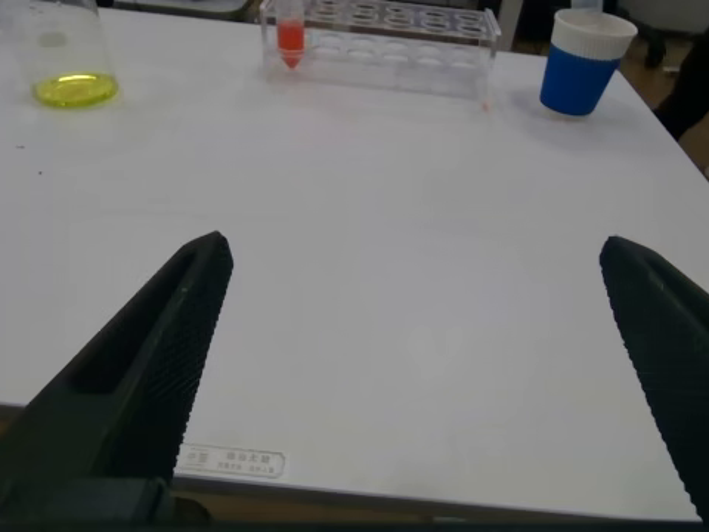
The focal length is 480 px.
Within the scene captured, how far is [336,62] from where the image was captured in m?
0.521

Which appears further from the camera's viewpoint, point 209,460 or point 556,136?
point 556,136

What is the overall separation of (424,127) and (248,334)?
29.0cm

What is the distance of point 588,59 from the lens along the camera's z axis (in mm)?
449

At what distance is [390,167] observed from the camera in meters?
0.414

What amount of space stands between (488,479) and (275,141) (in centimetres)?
32.8

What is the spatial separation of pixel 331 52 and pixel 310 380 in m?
0.378

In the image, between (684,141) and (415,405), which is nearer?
(415,405)

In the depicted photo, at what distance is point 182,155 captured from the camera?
40.8cm

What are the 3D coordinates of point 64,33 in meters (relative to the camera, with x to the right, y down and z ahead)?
(-0.240, -0.193, 0.409)

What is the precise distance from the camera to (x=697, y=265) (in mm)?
343

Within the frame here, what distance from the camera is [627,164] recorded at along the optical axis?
0.442 m

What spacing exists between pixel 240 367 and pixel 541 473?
0.532 feet

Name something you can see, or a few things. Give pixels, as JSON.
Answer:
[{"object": "beaker", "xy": [71, 53]}]

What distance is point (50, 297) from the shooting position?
0.288 metres

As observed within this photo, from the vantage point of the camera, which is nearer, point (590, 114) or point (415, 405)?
point (415, 405)

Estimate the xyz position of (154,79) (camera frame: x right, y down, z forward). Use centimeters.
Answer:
(-20.7, -19.4, 50.9)

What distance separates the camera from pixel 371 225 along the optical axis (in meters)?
0.355
